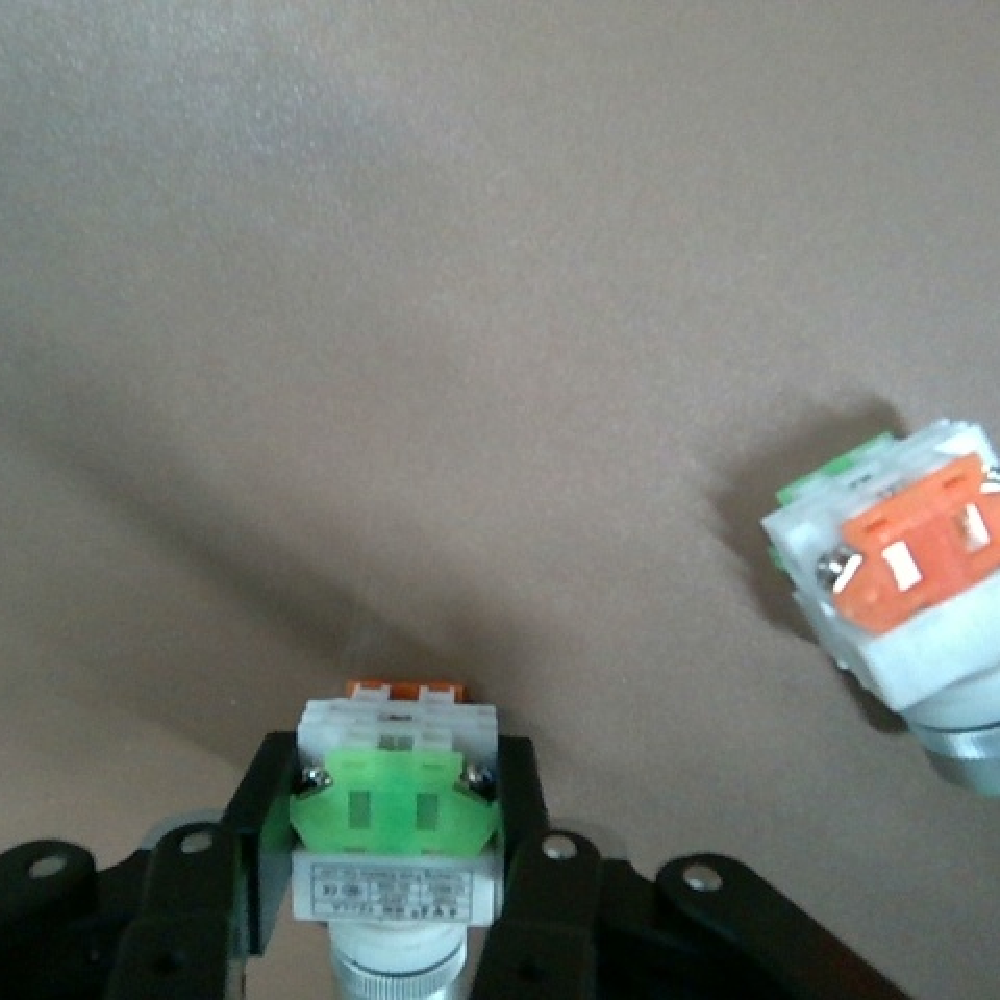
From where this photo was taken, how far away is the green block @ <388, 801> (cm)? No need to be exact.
~14 centimetres.
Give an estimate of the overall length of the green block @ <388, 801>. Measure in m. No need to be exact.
~0.04 metres.
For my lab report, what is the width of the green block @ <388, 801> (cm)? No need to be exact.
~2 centimetres.
